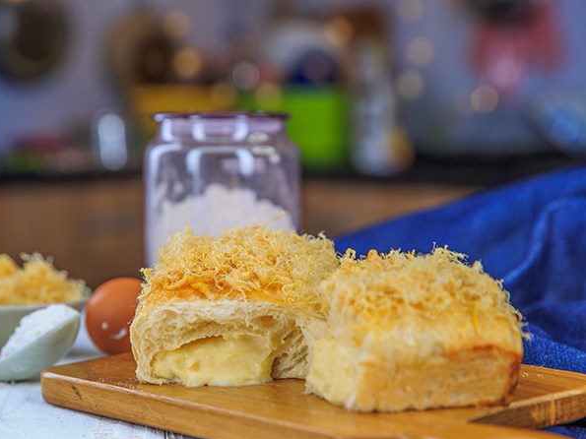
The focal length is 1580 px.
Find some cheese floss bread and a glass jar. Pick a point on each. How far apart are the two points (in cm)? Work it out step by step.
Cheese floss bread: pixel (415, 335), depth ≈ 76.6 cm
Glass jar: pixel (219, 175), depth ≈ 101.7 cm
Offset across the image ≈ 13.0 cm
Depth offset = 101.7 − 76.6 = 25.1 cm
Total distance = √(offset across the image² + depth offset²) = √(13.0² + 25.1²) = 28.3 cm
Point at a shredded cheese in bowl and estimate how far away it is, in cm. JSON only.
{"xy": [9, 282], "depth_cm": 95.9}
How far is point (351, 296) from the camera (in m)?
0.776
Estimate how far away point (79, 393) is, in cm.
84.2
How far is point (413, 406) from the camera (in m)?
0.769
